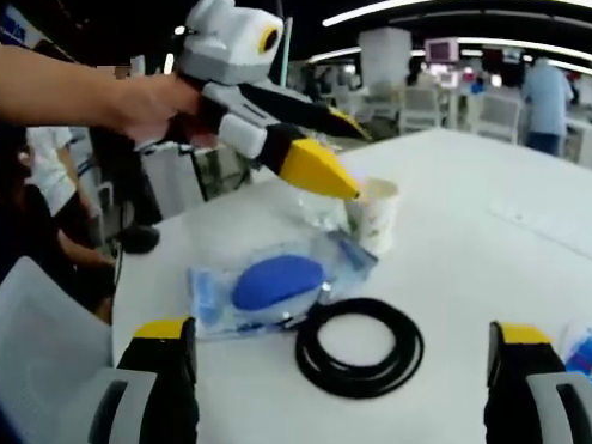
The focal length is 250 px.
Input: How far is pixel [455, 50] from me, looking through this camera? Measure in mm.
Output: Around 2180 millimetres.
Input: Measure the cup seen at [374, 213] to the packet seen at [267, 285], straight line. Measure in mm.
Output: Around 148 millimetres.
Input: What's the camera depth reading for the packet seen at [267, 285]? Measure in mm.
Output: Around 284 millimetres.
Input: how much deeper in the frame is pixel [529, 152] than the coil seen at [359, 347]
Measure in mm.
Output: Around 351 millimetres.
